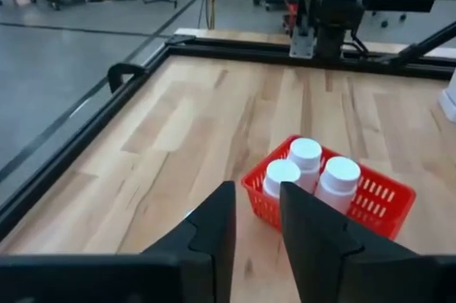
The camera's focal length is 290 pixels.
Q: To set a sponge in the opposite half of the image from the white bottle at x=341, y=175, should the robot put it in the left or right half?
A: left
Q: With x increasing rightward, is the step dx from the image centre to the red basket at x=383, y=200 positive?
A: yes
